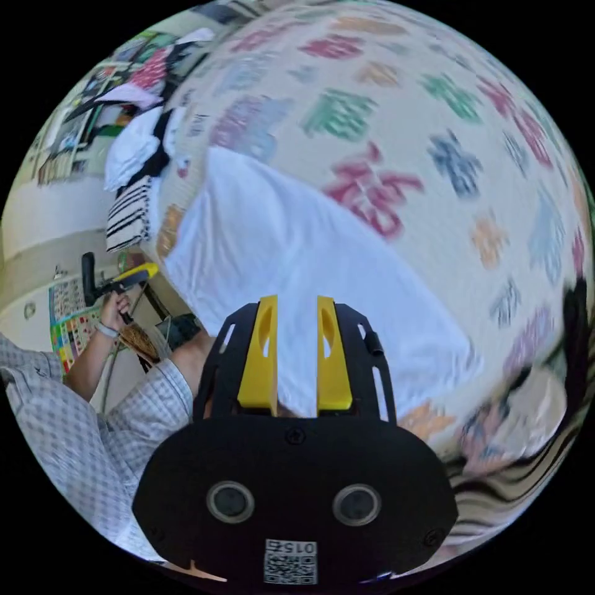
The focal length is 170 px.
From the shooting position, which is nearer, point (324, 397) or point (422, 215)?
point (324, 397)

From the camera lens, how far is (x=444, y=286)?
0.161 m

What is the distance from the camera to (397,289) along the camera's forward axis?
0.185 metres

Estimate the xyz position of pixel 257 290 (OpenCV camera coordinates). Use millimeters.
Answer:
(-65, -19, 261)

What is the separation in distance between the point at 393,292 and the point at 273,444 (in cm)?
19.5

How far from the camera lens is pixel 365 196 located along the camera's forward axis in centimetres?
16.7

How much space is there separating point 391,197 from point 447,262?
96mm

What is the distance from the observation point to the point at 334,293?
0.706 ft

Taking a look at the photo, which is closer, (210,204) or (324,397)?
(324,397)

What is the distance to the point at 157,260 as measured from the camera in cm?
36.4

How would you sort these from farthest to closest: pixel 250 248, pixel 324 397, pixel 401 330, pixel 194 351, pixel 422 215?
pixel 194 351 → pixel 250 248 → pixel 401 330 → pixel 422 215 → pixel 324 397

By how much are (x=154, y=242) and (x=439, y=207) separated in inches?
23.18

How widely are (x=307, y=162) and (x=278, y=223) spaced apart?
9.0 cm

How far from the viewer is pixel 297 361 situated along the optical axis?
0.885 feet

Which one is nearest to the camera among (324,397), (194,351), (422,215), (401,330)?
(324,397)

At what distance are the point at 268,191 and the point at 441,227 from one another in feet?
0.728

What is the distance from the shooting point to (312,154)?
173 mm

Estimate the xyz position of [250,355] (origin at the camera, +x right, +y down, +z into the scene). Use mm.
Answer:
(-23, 24, 77)

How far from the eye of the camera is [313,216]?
0.197 m

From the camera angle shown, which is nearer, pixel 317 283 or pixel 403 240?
pixel 403 240

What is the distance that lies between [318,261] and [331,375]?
0.165 metres

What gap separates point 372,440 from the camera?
4.2 cm

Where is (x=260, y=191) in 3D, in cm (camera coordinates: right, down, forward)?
(-5.6, -15.7, 21.4)
